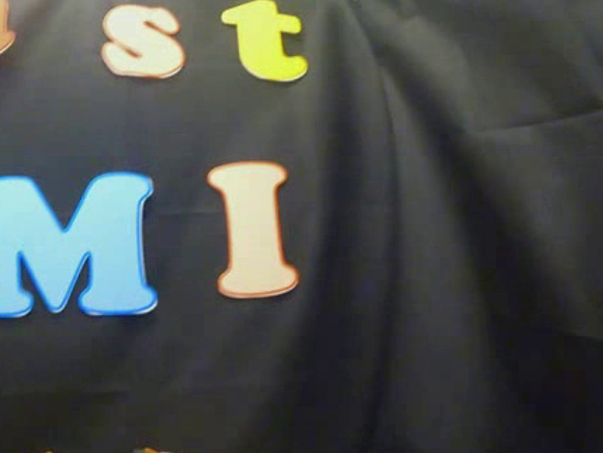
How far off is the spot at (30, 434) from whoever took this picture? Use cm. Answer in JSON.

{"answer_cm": 66.0}

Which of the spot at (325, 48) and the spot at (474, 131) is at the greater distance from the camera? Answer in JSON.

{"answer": "spot at (325, 48)"}

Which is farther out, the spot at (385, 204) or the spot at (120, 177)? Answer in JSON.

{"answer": "spot at (385, 204)"}

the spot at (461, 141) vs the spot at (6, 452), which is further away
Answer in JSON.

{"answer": "spot at (461, 141)"}

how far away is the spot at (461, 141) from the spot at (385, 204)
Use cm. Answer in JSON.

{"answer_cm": 23.3}

